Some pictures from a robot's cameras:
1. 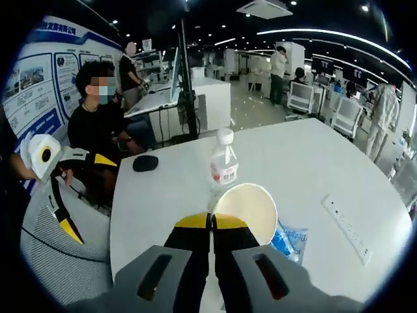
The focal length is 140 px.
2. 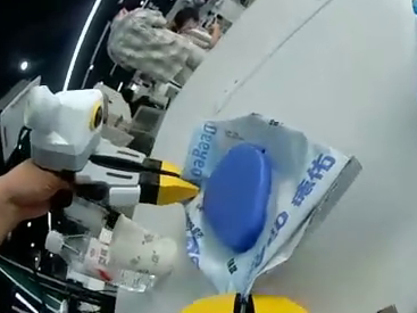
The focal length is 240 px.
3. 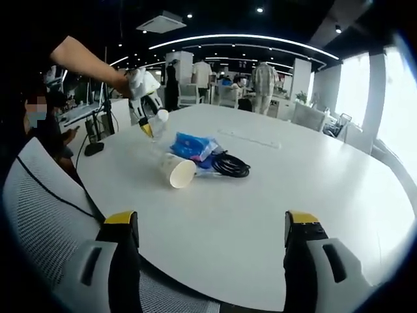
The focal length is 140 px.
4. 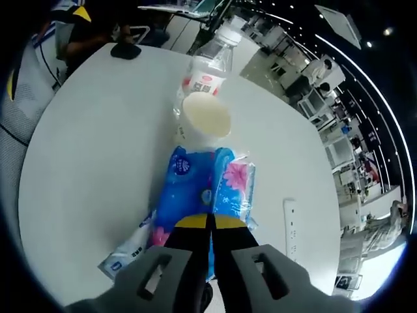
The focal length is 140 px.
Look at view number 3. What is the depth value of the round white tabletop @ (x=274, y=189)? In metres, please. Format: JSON {"result_m": 0.33}
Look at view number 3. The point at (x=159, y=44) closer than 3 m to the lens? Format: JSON {"result": false}
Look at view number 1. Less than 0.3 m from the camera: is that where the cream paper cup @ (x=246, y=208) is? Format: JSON {"result": true}
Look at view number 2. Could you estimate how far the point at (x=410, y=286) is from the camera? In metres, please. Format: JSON {"result_m": 0.06}
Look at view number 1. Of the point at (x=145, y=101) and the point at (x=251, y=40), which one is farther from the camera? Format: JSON {"result": "point at (x=251, y=40)"}
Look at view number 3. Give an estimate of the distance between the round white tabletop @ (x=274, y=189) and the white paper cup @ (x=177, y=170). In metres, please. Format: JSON {"result_m": 0.25}
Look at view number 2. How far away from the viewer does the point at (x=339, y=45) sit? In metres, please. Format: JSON {"result_m": 0.20}
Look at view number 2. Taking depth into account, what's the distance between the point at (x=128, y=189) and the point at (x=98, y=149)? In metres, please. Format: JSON {"result_m": 0.06}
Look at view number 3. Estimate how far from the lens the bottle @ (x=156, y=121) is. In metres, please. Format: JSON {"result_m": 0.36}
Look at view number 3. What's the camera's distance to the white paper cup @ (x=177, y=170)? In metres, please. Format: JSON {"result_m": 0.31}
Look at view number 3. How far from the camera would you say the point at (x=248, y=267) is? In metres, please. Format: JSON {"result_m": 0.16}
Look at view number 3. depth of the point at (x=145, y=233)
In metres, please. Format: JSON {"result_m": 0.21}
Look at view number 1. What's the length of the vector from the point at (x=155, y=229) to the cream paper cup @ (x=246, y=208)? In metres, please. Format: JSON {"result_m": 0.24}
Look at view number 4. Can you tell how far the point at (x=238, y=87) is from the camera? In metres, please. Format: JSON {"result_m": 0.41}
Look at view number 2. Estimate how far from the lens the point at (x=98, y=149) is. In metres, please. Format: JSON {"result_m": 0.23}
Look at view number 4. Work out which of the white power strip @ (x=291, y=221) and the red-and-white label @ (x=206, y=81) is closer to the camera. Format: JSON {"result": "red-and-white label"}
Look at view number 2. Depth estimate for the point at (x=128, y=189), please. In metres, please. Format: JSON {"result_m": 0.21}
